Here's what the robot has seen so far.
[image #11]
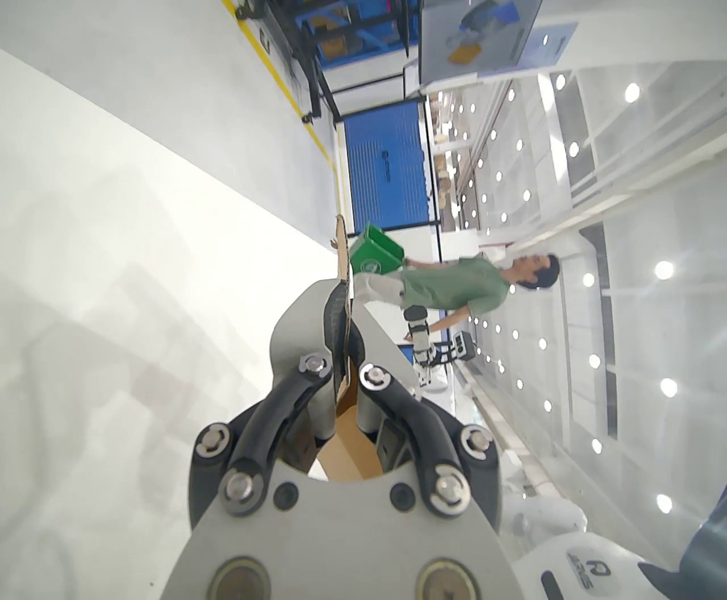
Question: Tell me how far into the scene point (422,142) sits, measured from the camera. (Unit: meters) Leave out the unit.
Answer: 3.27

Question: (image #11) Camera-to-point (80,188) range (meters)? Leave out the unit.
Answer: 0.15

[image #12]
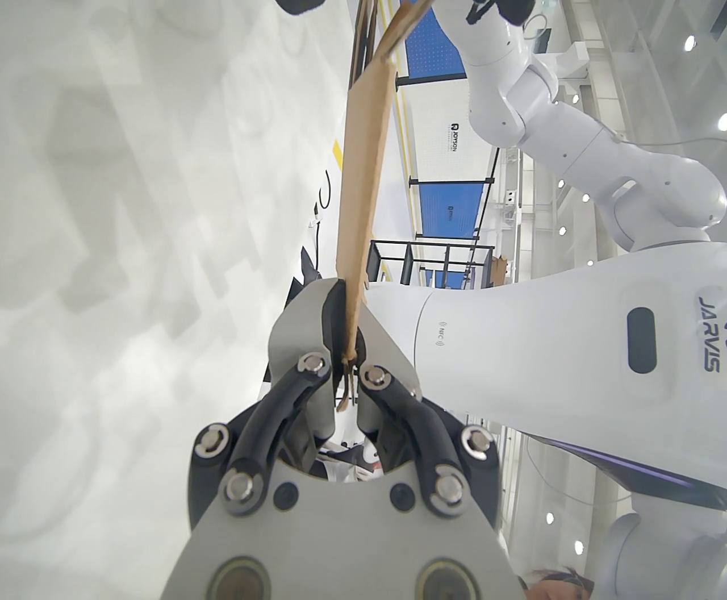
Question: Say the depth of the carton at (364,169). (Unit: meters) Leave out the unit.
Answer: 0.09

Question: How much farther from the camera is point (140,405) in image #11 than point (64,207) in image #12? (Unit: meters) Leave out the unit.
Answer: 0.05

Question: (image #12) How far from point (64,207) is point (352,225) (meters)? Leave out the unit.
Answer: 0.16

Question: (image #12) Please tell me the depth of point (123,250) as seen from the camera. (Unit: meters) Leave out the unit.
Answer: 0.17

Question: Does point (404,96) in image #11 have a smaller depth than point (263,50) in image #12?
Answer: no

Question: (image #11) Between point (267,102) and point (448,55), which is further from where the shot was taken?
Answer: point (448,55)

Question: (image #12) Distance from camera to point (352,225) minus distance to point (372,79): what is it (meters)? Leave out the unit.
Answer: 0.03

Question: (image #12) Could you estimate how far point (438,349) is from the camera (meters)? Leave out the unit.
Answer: 0.42

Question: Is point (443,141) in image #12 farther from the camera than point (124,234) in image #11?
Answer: yes

